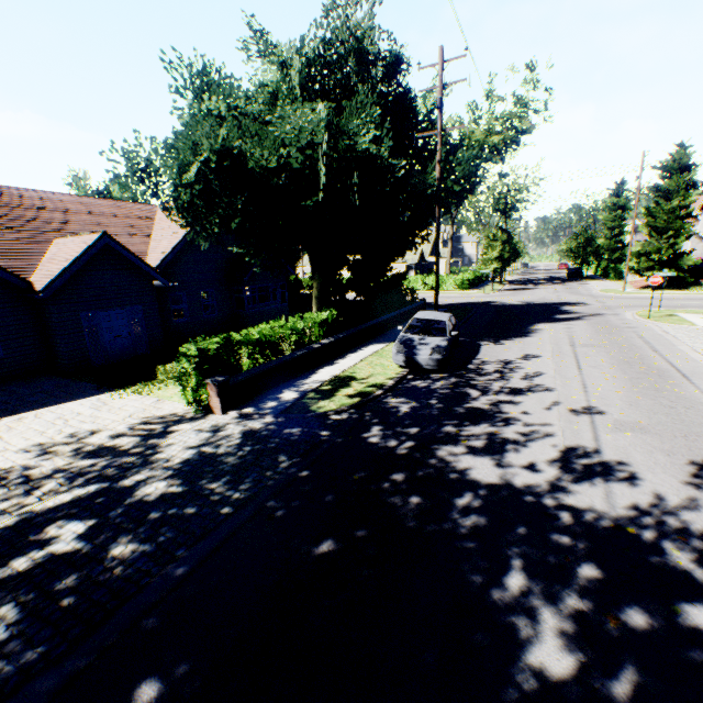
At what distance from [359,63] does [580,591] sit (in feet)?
63.3

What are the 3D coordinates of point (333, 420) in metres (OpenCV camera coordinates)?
(-0.45, 1.69, 8.67)

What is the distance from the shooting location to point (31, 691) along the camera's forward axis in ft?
10.7

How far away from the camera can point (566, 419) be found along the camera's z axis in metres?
8.25

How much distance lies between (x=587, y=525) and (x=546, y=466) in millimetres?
1494

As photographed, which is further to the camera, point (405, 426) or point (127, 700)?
point (405, 426)

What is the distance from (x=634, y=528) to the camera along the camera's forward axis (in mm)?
4918

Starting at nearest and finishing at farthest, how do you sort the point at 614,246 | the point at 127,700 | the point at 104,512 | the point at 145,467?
the point at 127,700 → the point at 104,512 → the point at 145,467 → the point at 614,246

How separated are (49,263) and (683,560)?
1957 centimetres

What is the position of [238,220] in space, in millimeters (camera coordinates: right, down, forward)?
(-4142, -4828, 12930)

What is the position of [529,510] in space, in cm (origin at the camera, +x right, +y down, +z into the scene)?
(272, 242, 536)

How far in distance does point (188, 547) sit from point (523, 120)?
1789 inches

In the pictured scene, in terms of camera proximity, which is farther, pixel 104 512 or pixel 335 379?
pixel 335 379

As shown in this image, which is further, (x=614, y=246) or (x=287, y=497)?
(x=614, y=246)

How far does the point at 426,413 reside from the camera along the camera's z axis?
883cm

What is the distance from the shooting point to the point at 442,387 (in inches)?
420

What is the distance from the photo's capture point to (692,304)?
23.9m

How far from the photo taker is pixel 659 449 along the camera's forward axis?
269 inches

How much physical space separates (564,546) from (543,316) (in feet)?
65.2

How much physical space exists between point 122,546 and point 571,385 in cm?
1123

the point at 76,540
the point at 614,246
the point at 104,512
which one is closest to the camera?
the point at 76,540

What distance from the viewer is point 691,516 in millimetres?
5102

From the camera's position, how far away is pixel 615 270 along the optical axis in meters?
43.2
